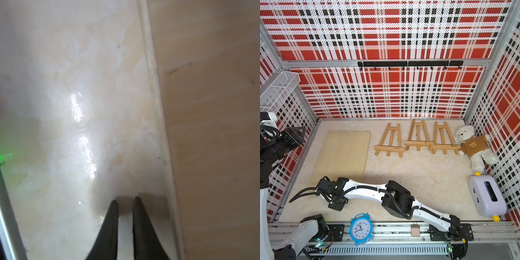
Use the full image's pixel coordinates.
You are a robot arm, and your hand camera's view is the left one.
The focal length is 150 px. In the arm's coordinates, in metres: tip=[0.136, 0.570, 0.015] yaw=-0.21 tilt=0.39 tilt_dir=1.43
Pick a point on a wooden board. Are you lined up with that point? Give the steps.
Wooden board: at (251, 134)
Where the gripper would land: (124, 207)
Gap right in the picture ≈ 0.076 m
Gap up in the picture ≈ 0.048 m
Picture right, in the arm's axes = (cos(yaw), sin(yaw)) = (cos(-0.21), sin(-0.21)) = (0.978, -0.208)
Picture up, in the arm's axes = (-sin(yaw), cos(yaw)) = (0.208, 0.978)
Move = gap right × picture right + gap up × picture up = 0.076 × (0.978, -0.208) + 0.048 × (0.208, 0.978) = (0.084, 0.031) m
New position = tip + move = (0.136, 0.570) + (0.084, 0.031) = (0.220, 0.601) m
Length of the move = √(0.084² + 0.031²) = 0.090 m
Lined up (within 0.02 m)? 0.090 ≥ 0.02, so no
